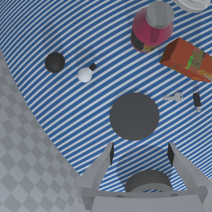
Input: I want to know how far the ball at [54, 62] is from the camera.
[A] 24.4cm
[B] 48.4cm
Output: [A]
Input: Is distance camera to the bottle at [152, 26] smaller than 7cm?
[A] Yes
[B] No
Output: [B]
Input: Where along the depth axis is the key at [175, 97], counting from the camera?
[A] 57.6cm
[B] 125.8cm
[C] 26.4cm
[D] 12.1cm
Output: [C]
